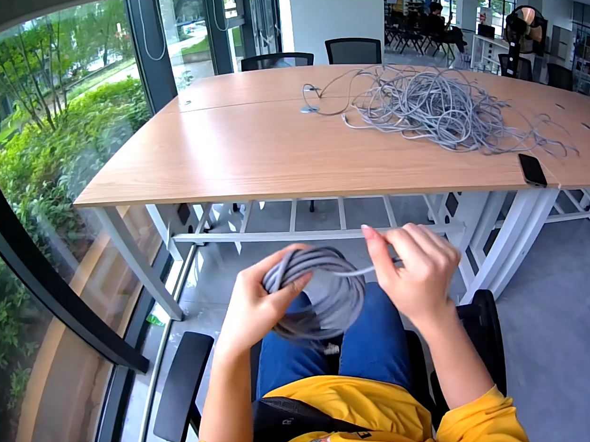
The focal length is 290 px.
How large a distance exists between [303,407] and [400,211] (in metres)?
1.784

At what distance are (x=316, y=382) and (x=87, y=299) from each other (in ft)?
3.838

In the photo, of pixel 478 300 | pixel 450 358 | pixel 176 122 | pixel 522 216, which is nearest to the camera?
pixel 450 358

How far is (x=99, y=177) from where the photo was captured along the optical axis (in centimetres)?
76.4

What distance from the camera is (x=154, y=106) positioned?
4.390ft

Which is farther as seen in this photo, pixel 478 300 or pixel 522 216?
pixel 522 216

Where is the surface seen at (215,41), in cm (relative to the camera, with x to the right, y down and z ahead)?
(-71.9, -156.6, 214.1)

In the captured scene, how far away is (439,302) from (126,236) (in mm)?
987

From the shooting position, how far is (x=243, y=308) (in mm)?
271

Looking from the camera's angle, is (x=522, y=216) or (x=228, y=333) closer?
(x=228, y=333)

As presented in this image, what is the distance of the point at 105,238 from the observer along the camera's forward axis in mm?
1341

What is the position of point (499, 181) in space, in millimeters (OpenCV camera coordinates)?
(522, -93, 606)

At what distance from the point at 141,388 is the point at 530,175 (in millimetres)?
1627

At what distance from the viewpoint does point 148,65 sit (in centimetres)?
119.0

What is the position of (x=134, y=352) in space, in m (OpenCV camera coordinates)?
(-0.692, 0.579, 1.029)

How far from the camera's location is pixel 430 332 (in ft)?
0.870

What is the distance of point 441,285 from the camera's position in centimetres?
24.2

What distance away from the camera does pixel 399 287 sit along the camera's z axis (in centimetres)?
25.2

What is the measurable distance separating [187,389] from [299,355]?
9.70 inches

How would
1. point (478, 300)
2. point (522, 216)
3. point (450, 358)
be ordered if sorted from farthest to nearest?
point (522, 216)
point (478, 300)
point (450, 358)

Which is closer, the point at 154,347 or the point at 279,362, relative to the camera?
the point at 279,362

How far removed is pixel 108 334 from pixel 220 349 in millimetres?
950

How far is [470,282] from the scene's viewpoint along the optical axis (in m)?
1.042
